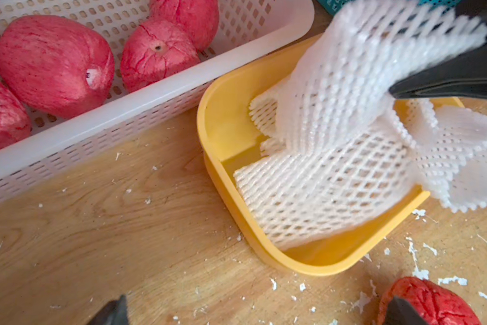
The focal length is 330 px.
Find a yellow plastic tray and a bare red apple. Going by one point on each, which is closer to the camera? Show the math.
Yellow plastic tray: at (229, 135), depth ~ 30.2 cm
Bare red apple: at (55, 57), depth ~ 23.2 cm
Depths: 23.2 < 30.2
Answer: bare red apple
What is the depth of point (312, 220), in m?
0.242
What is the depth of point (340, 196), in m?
0.232
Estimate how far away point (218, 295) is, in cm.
25.2
